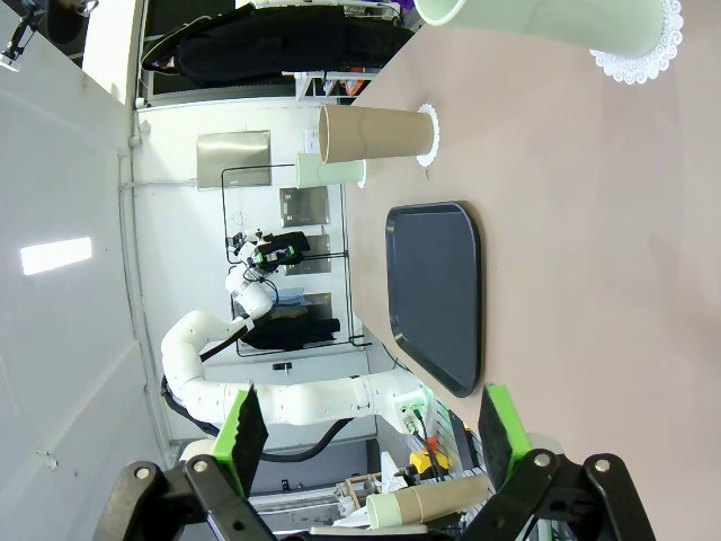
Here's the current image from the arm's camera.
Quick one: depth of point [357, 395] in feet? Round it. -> 3
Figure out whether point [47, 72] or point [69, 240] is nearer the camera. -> point [47, 72]
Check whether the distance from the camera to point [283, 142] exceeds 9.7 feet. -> Yes
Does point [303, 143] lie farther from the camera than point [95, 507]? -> Yes
